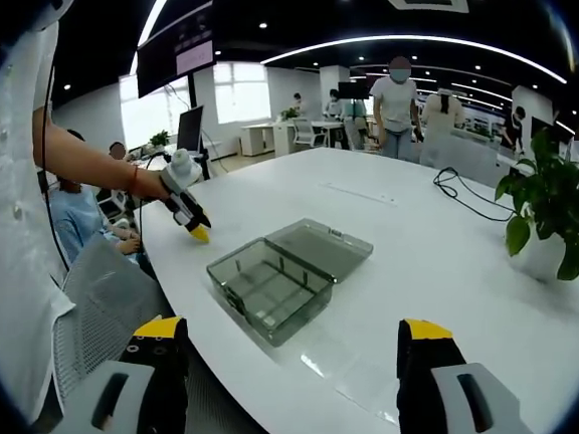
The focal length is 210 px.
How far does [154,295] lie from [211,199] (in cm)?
42.6

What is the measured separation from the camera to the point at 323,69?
4.98m

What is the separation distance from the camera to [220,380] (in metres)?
0.18

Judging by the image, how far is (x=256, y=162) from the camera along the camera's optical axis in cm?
422.5

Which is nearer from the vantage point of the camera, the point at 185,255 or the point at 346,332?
the point at 346,332

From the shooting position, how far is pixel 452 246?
359 mm

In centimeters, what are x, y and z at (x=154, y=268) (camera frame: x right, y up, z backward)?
(-28.7, -10.6, -37.4)

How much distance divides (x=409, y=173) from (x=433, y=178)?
0.12 meters

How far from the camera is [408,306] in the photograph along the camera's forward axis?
0.26 metres

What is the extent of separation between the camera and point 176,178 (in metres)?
0.36

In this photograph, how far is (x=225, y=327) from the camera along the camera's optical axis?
257 mm

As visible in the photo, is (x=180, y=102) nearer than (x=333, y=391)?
No

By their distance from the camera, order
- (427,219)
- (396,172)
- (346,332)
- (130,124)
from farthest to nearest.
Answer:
(130,124) → (396,172) → (427,219) → (346,332)

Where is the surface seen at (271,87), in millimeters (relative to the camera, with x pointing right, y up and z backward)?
(-516, 3704, -5271)

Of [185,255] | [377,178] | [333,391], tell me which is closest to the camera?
[333,391]

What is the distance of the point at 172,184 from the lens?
367 millimetres

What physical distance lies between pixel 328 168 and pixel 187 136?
720 mm

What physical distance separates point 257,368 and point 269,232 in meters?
0.30

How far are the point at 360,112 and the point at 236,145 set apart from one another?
317.7cm

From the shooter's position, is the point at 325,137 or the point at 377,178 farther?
the point at 325,137

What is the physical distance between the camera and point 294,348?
225 millimetres

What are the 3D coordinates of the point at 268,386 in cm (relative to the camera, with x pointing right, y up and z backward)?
(-2.4, -18.7, -18.0)

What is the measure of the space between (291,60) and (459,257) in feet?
21.54
